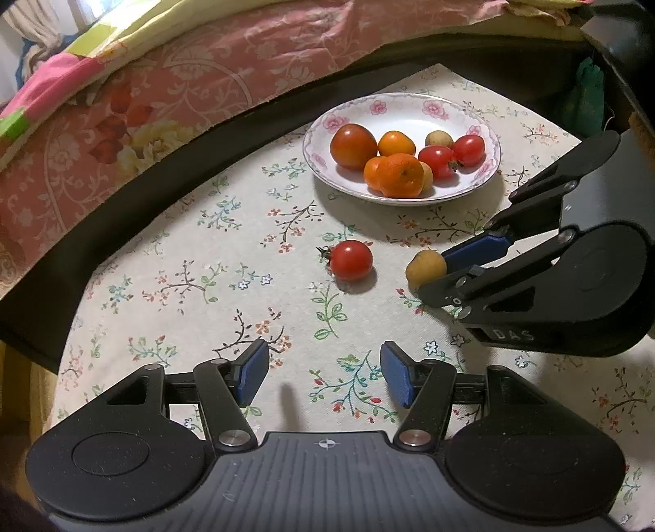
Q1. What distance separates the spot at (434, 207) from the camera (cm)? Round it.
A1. About 23 centimetres.

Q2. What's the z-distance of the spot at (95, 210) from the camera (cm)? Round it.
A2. About 25 centimetres.

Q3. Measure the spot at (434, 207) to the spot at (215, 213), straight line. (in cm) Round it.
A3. About 20 centimetres.

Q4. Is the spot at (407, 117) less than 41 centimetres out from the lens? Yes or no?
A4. Yes.

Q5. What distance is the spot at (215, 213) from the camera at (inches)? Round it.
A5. About 11 inches.

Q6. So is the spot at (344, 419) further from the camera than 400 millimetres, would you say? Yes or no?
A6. No.

